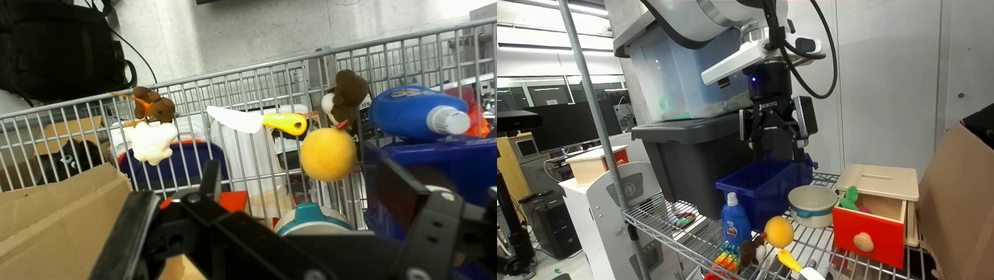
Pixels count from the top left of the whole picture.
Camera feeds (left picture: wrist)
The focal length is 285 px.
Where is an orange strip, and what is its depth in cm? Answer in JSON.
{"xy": [148, 105], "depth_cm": 36.1}
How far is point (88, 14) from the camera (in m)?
0.921
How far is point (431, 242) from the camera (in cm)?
8.8
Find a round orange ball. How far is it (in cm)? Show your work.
Location: (329, 154)
Edge pixels: (300, 154), (356, 154)
Apparent span = 356 − 300 = 56 px
Actual span ≈ 6.3 cm
Distance = focal length × actual span ÷ apparent span = 285 × 6.3 ÷ 56 = 32.1 cm
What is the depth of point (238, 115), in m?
0.373
